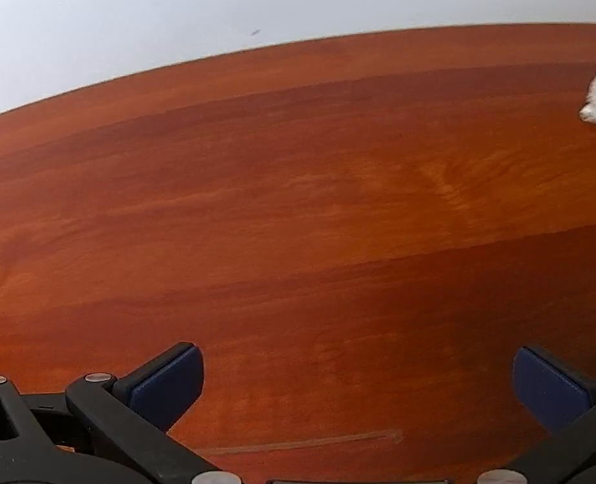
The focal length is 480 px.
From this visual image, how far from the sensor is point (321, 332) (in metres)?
0.346

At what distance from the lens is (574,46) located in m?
0.550

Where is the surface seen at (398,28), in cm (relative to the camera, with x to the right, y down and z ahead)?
(13.2, -29.6, 61.3)

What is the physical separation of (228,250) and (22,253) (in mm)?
232

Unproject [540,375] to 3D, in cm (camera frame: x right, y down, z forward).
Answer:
(6.3, 3.6, 11.3)

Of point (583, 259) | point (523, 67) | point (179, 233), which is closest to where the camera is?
point (583, 259)

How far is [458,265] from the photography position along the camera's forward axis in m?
0.364

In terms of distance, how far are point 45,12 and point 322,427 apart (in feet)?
1.978

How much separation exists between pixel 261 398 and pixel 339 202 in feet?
0.612

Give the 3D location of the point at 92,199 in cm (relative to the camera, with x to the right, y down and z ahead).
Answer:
(-21.7, -4.3, 47.7)

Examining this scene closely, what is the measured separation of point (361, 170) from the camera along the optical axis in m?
0.444

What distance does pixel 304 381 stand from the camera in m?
0.325

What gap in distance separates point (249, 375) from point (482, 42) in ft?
1.678

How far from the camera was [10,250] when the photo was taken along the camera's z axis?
0.451m

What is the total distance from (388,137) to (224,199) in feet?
0.568

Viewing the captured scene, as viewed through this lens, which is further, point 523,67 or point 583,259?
point 523,67

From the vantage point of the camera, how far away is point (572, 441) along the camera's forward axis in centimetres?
6.6

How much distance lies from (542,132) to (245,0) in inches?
15.76

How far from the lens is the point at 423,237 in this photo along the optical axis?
1.267 feet

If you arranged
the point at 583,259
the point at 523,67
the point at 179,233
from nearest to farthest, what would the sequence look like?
the point at 583,259 → the point at 179,233 → the point at 523,67

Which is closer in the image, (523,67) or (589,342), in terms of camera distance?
(589,342)

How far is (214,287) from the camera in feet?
1.262

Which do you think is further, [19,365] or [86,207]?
[86,207]
